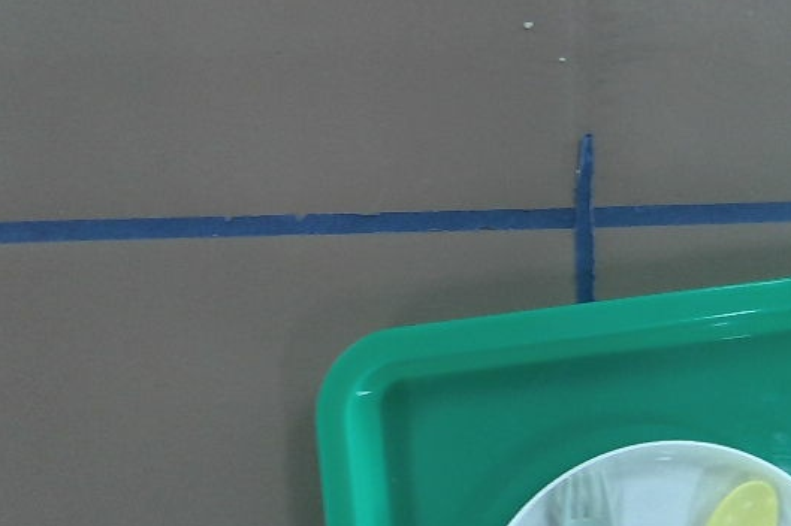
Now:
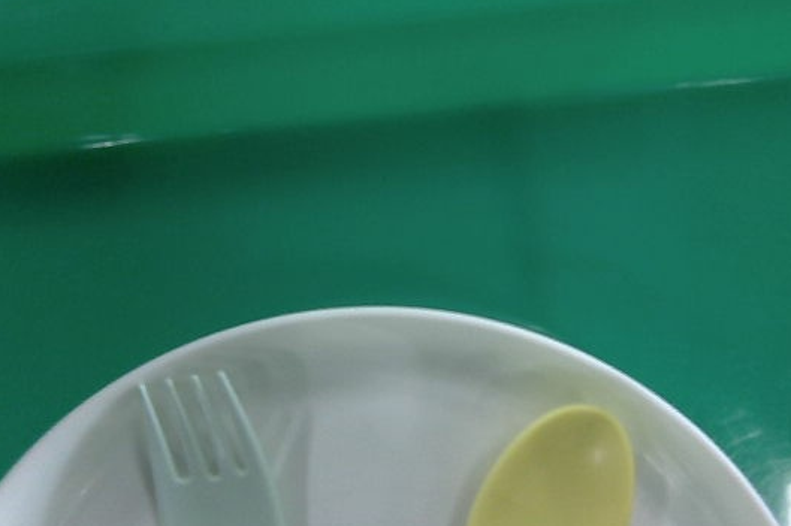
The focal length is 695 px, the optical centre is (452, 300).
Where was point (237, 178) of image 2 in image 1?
[583, 378]
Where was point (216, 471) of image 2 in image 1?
[587, 516]
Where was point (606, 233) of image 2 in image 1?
[751, 398]
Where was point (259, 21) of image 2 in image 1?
[627, 328]
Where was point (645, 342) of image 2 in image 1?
[771, 448]
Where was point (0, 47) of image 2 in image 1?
[524, 341]
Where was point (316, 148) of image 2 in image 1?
[619, 364]
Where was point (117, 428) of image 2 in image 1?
[549, 497]
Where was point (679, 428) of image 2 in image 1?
out of view
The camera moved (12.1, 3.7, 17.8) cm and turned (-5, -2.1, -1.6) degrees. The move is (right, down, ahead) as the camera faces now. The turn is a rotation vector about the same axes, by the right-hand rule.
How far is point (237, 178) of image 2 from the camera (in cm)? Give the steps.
Same point in image 1: (583, 378)
Lens distortion: small
With the camera's turn undone = (583, 378) rotated by (5, 2.1, 1.6) degrees = (607, 321)
Disparity in x = 607 − 237 = 370 px
Pixels from centre = 607 − 452 = 155 px
Depth = (focal length × move right − pixels from centre × move ahead) / disparity = (695 × 12.1 − 155 × 17.8) / 370 = (8409.5 − 2759) / 370 = 5650.5 / 370 = 15.3 cm
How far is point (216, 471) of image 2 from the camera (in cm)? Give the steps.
Same point in image 1: (587, 516)
Lens distortion: small
With the camera's turn undone = (587, 516) rotated by (5, 2.1, 1.6) degrees = (605, 456)
Disparity in x = 605 − 216 = 389 px
Pixels from centre = 605 − 452 = 153 px
Depth = (focal length × move right − pixels from centre × move ahead) / disparity = (695 × 12.1 − 153 × 17.8) / 389 = (8409.5 − 2723.4) / 389 = 5686.1 / 389 = 14.6 cm
